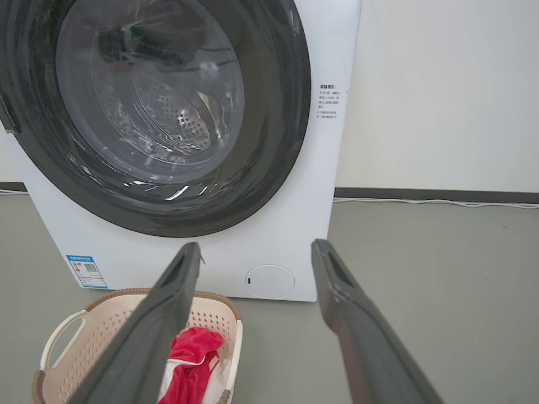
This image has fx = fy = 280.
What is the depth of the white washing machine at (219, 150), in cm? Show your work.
Real span ≈ 61.3 cm
Edge pixels: (9, 150), (338, 150)
Span in the image = 338 - 9 = 329 px
Distance from the camera = focal length · real span / span in the image = 280 · 61.3 / 329 = 52.2 cm
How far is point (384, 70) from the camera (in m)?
0.863
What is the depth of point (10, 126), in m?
0.455
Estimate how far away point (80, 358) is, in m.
0.490
